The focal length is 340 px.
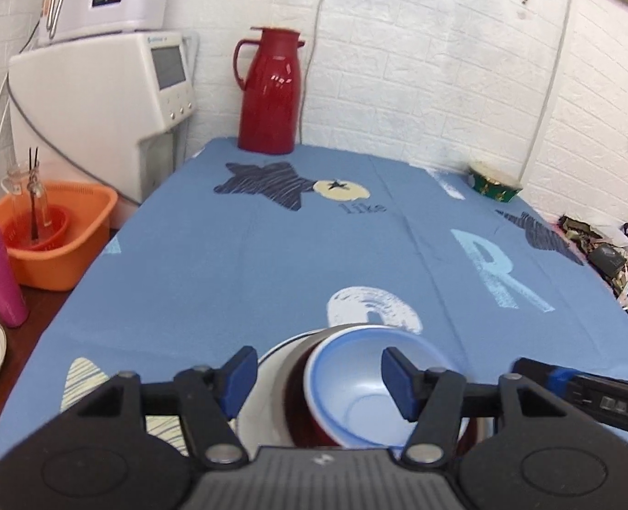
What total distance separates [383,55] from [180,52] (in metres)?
0.492

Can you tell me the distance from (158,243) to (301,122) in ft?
1.846

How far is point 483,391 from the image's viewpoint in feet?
0.283

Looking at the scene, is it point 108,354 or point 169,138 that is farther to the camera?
point 169,138

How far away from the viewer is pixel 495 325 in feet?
1.214

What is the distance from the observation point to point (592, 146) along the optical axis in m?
0.811

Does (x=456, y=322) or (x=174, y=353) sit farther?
(x=456, y=322)

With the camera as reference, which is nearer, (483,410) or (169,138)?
(483,410)

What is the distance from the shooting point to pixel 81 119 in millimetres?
570

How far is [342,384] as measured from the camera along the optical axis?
226mm

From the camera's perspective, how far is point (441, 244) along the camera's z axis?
1.695 ft

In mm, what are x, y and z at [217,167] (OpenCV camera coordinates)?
(-190, -172, 644)

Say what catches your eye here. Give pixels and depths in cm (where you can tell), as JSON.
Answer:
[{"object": "pale blue plastic bowl", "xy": [362, 393], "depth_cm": 22.7}, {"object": "blue printed tablecloth", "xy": [270, 259], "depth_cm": 41.4}, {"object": "dark red bowl", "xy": [297, 406]}, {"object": "white plate", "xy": [265, 406]}, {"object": "green patterned bowl", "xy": [495, 184], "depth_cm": 74.9}, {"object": "orange plastic basin", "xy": [59, 241]}]

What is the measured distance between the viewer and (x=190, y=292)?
343mm

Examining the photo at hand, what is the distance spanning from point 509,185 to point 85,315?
34.91 inches

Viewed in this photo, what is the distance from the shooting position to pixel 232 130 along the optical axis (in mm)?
839

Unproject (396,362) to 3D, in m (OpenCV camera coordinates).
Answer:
(0.032, 0.042, 0.126)

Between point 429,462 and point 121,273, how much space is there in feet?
1.250
